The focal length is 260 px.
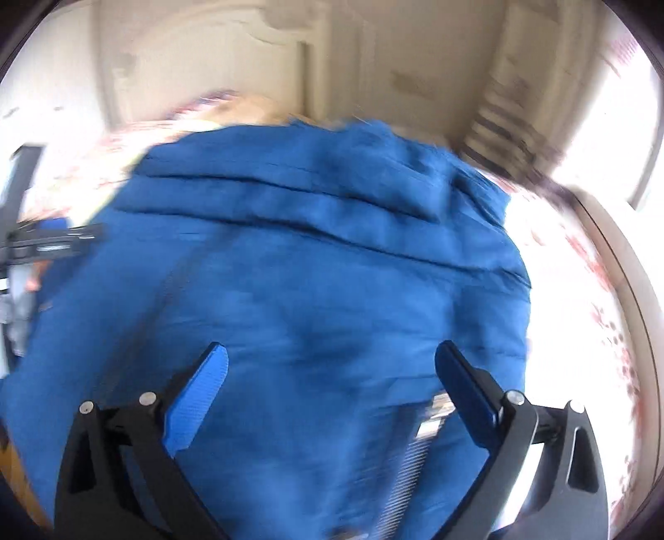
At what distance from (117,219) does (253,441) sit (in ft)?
1.02

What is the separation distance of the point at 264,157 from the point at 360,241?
146 mm

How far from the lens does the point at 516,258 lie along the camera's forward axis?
196 millimetres

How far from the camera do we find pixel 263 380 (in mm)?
134

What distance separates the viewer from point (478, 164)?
70.6cm

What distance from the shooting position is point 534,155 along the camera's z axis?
0.47m

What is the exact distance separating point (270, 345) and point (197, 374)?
0.07m

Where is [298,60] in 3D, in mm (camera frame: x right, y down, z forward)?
(-138, -889, 803)

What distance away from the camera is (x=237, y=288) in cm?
18.0

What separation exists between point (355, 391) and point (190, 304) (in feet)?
0.43

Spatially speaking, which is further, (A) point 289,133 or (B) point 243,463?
(A) point 289,133

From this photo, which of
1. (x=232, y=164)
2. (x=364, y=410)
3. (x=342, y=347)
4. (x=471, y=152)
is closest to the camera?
(x=364, y=410)

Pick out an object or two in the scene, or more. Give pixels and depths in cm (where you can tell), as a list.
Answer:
- blue garment (311,249): 20.9 cm
- zipper strip (411,457): 11.0 cm
- floral sheet (581,291)

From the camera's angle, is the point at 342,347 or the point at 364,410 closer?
the point at 364,410

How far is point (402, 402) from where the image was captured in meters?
0.13

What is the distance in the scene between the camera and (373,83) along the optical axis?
0.85 metres

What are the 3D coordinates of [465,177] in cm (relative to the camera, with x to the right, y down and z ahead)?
(15.6, -10.9, 25.5)

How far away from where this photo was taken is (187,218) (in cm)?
24.5
